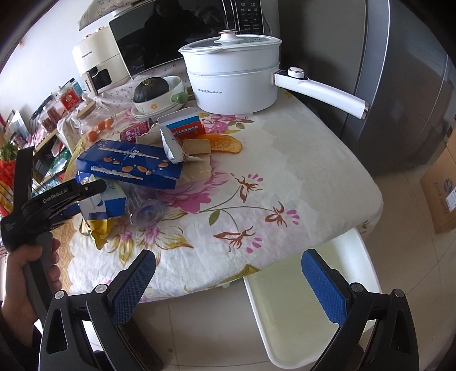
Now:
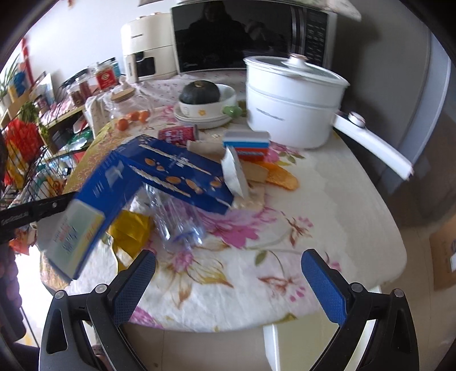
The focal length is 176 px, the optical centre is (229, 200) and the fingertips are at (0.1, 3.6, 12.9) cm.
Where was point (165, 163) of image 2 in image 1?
[120, 157]
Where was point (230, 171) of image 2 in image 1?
[166, 150]
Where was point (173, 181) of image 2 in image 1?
[127, 169]
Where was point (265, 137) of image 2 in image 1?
[193, 111]
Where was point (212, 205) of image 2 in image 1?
[161, 180]
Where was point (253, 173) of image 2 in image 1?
[196, 147]
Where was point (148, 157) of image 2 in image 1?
[106, 156]
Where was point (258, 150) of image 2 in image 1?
[192, 125]
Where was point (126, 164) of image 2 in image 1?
[89, 166]
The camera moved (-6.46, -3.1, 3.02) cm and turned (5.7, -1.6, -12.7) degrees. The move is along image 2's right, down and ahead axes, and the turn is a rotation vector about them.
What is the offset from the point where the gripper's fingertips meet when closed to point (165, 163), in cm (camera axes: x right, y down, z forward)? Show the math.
In image 1: (120, 157)
Lens distortion: too large to triangulate
Depth ≈ 21.8 cm
Right of the camera ≈ -8.4 cm
Down from the camera ≈ -5.0 cm
Offset = (right, down, depth) - fingertips = (-8.4, -5.0, 21.8) - (0.1, 3.6, 12.9) = (-8.5, -8.6, 8.9) cm
Between the fingers? no
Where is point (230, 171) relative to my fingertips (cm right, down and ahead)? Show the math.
In image 1: (166, 150)
Lens distortion: too large to triangulate
Depth ≈ 21.0 cm
Right of the camera = (x - centre x) * depth / focal length = (230 - 229) * 21.0 / 176 = 0.1 cm
Down from the camera = (y - centre y) * depth / focal length = (171 - 200) * 21.0 / 176 = -3.5 cm
Offset = (right, down, depth) - fingertips = (0.1, -3.5, 21.0) - (0.1, 3.6, 12.9) = (0.0, -7.1, 8.1) cm
Between the fingers? no
